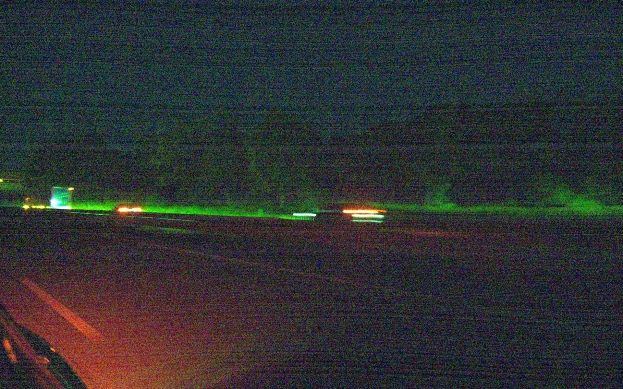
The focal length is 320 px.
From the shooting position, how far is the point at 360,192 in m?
50.7

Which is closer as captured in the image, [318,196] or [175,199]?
[318,196]

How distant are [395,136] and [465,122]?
14242mm

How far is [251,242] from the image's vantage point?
10328 millimetres

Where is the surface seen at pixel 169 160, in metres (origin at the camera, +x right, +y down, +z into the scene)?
(-23.97, -5.55, 56.41)

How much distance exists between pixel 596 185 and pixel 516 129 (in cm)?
1014

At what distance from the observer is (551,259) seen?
4528 mm

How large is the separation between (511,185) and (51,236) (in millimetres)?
38876

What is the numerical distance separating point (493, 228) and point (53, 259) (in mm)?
18576

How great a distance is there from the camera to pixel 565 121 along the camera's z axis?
65195 mm

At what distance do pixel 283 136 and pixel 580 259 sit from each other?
40.2 metres

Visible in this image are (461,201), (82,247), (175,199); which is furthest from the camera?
(175,199)

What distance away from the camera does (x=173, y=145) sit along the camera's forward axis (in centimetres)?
5749

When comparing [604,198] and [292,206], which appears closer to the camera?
[604,198]

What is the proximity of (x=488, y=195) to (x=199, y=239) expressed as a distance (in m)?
37.3

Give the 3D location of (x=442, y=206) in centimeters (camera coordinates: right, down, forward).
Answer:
(1580, 142, 3763)

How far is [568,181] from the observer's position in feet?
119

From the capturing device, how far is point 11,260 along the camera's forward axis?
7.88m

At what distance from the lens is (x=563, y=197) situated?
32.6m

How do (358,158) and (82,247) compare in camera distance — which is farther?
(358,158)

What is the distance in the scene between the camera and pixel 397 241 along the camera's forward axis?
19.7 ft

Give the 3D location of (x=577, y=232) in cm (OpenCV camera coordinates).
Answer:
(1245, 174, 1487)

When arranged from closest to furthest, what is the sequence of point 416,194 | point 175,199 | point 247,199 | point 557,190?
point 557,190
point 416,194
point 247,199
point 175,199
